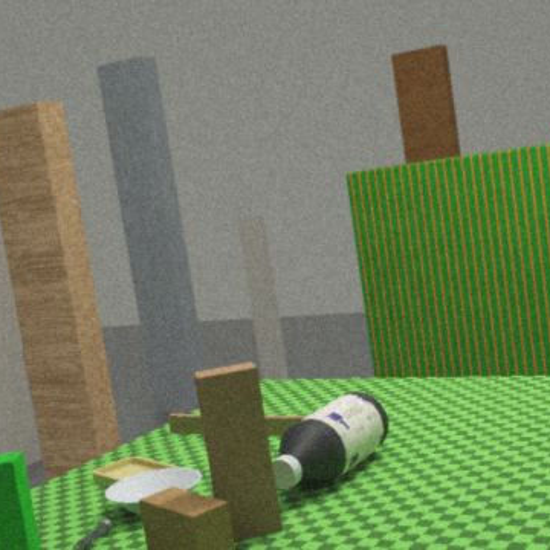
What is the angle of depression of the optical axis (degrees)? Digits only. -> 6
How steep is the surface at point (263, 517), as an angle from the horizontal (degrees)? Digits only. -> 90
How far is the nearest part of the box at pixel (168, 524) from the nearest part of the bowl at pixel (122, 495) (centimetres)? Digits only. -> 4.6
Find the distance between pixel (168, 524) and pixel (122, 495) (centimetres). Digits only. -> 17.4
